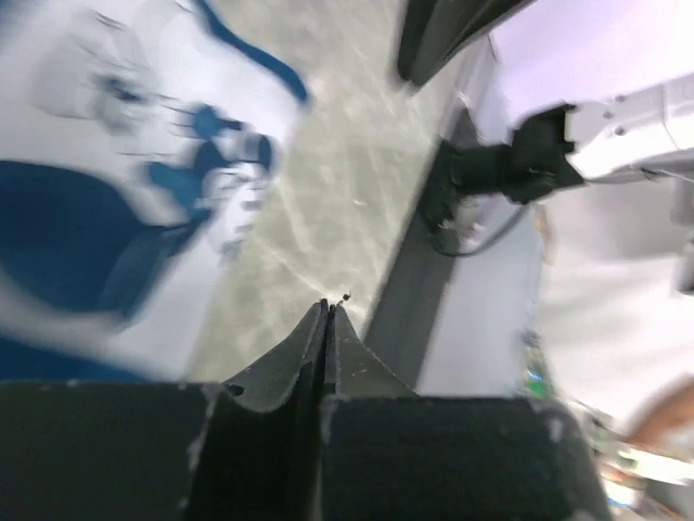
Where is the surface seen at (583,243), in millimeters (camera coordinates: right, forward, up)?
(539, 952, 44)

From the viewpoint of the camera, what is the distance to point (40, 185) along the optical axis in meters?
0.16

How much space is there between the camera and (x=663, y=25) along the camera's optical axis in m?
0.57

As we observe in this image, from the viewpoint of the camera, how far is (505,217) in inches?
27.65

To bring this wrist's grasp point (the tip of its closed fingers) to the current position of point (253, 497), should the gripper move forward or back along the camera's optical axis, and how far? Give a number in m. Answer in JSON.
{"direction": "back", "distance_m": 0.098}

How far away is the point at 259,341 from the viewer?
0.28 metres

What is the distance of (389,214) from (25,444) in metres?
0.40

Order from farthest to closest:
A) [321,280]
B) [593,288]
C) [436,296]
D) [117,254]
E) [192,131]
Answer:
[593,288]
[436,296]
[321,280]
[192,131]
[117,254]

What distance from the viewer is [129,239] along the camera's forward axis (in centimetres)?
19.3

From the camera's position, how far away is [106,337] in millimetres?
185

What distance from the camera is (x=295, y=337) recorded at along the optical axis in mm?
110

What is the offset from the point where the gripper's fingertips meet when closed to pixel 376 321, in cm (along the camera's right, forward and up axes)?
(3.5, 24.6, -3.7)

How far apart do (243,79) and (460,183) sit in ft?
1.04

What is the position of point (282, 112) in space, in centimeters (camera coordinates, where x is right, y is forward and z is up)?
(-4.5, 29.9, 10.7)

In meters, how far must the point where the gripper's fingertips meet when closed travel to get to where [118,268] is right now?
0.10

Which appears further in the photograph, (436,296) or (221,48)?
(436,296)

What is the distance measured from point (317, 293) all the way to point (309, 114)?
0.450 ft

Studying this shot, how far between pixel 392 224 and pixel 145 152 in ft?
0.82

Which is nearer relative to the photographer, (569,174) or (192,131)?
(192,131)

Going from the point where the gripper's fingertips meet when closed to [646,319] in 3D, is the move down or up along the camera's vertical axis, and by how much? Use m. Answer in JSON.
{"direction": "down", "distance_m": 0.110}

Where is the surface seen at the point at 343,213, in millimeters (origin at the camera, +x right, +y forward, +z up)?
(-2, 357, 42)

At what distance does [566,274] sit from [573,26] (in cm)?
57.8

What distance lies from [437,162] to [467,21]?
1.065 feet

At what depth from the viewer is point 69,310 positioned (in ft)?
0.56

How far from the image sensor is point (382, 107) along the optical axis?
1.333 ft

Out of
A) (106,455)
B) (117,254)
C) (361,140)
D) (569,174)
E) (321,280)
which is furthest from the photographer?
(569,174)

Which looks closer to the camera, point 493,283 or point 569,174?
point 569,174
